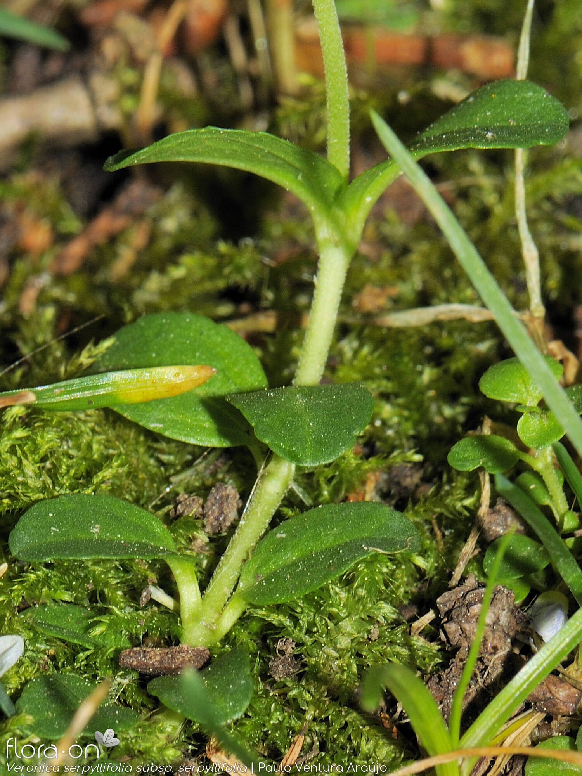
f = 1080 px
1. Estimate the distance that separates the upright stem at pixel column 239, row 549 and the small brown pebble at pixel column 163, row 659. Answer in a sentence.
The distance is about 0.3 inches.
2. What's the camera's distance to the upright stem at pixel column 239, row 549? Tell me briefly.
Approximately 2.3 inches.
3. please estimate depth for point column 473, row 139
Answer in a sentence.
I'd say 2.2 inches.
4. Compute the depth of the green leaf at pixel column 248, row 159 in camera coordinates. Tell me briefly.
2.3 inches from the camera.
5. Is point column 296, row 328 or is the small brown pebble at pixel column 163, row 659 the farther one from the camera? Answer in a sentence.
Point column 296, row 328 is further.
